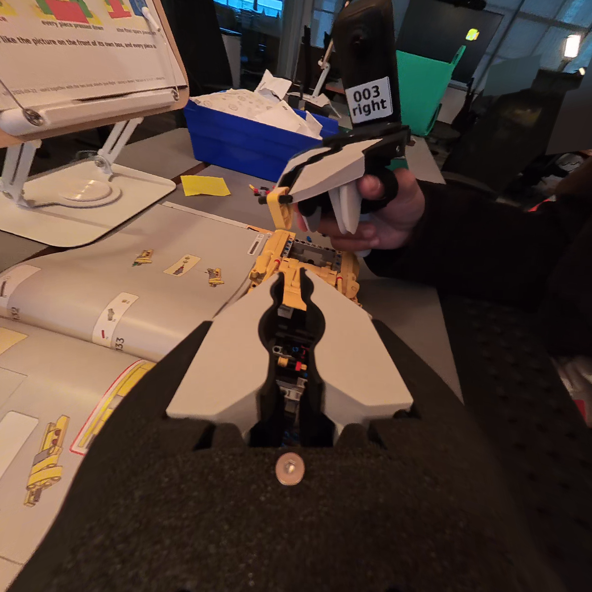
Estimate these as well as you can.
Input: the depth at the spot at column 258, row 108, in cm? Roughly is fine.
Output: Somewhere near 53 cm.
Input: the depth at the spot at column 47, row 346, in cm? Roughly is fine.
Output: Somewhere near 19 cm.
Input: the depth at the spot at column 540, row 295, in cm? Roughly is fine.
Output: Somewhere near 32 cm.
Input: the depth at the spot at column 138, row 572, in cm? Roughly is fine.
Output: Somewhere near 4 cm.
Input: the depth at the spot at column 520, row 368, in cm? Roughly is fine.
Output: Somewhere near 26 cm.
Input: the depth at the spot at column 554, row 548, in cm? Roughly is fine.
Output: Somewhere near 16 cm.
